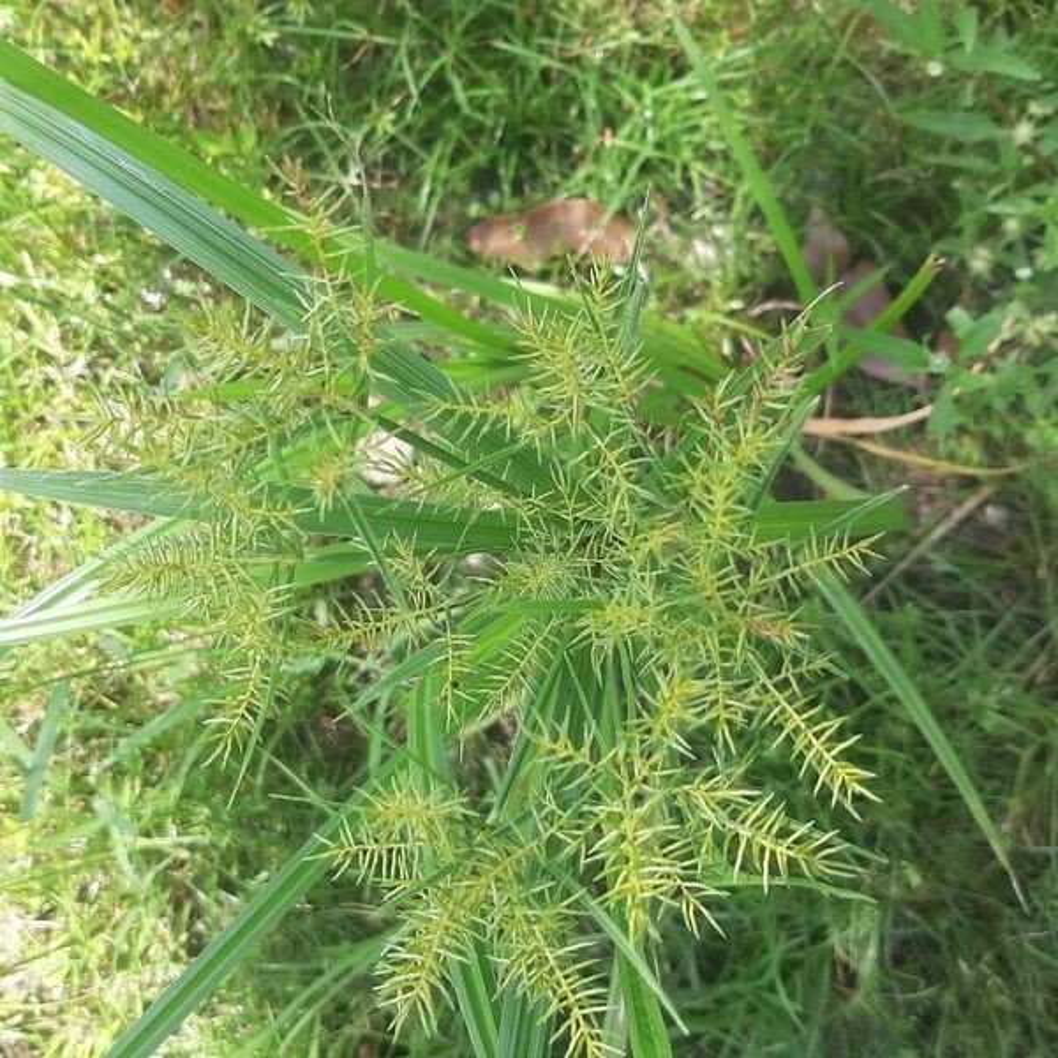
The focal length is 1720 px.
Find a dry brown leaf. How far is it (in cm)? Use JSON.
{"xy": [552, 233], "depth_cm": 64.0}
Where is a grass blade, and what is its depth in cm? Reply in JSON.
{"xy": [916, 715], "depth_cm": 48.1}
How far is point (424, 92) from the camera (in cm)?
64.7
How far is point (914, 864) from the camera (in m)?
0.568
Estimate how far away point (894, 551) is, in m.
0.590
